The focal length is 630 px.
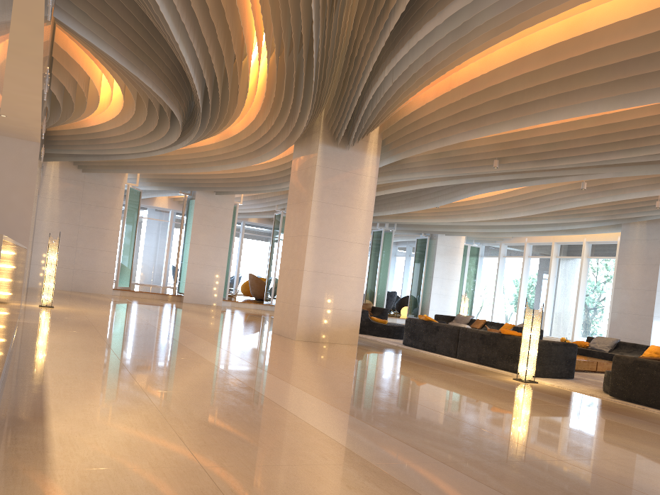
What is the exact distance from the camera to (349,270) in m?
11.5

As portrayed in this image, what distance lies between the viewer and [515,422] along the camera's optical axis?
5482 mm

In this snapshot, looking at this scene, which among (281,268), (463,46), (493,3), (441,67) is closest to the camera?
(493,3)

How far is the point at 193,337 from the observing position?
9619 millimetres

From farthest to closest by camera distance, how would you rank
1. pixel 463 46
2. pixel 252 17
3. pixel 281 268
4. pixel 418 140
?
pixel 281 268, pixel 418 140, pixel 252 17, pixel 463 46

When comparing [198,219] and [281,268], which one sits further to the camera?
[198,219]

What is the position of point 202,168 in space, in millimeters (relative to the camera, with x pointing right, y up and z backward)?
(-3195, 1967, -16036)

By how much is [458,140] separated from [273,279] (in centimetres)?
1235

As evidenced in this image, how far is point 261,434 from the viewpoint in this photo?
401cm

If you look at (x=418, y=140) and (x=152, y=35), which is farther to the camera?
(x=418, y=140)

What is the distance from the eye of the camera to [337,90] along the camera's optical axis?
32.8ft

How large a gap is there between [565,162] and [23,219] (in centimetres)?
852

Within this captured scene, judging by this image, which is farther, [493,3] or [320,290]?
[320,290]

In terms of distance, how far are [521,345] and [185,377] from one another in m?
5.70

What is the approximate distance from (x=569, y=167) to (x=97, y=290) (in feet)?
45.8

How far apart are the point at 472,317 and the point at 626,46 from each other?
12.9m

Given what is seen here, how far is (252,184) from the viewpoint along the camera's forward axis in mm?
17954

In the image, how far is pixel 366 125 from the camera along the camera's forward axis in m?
10.6

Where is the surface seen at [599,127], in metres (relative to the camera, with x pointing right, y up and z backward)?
(4.03, 1.79, -9.47)

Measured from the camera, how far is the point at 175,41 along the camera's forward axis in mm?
7564

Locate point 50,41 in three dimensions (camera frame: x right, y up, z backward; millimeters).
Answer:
(-3448, 2532, -8069)

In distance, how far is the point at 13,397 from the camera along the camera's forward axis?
4.27 m

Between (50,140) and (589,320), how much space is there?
16.5 meters
